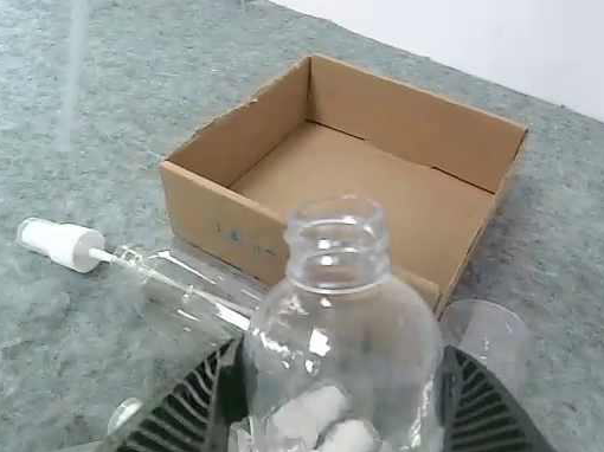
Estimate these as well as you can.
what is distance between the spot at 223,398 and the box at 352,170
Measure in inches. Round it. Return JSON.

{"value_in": 10}

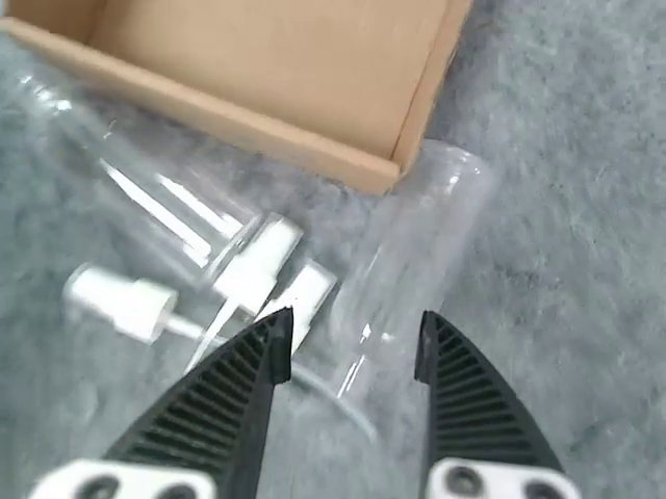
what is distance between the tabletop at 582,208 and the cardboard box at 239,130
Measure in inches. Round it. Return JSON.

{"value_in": 6}

